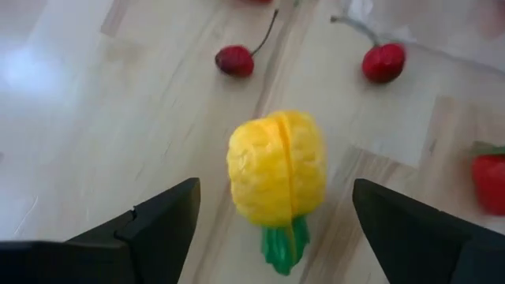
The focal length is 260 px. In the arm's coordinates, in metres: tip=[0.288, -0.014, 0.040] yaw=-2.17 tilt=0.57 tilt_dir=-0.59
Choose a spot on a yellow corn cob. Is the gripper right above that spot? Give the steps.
Yellow corn cob: pixel (277, 167)
Going straight down, the gripper lands at: (277, 191)
Error right in the picture ≈ 0.000 m
Error up in the picture ≈ 0.010 m
Picture right, in the arm's axes = (cos(yaw), sin(yaw)) = (cos(-2.17), sin(-2.17)) = (-0.564, -0.826)
Picture up, in the arm's axes = (-sin(yaw), cos(yaw)) = (0.826, -0.564)
Move = error right × picture right + error up × picture up = 0.000 × (-0.564, -0.826) + 0.010 × (0.826, -0.564) = (0.008, -0.006) m
New position = tip + move = (0.288, -0.014) + (0.008, -0.006) = (0.296, -0.020) m
Length of the move = √(0.008² + (-0.006)²) = 0.010 m
Lined up (within 0.02 m)? 0.010 < 0.02, so yes
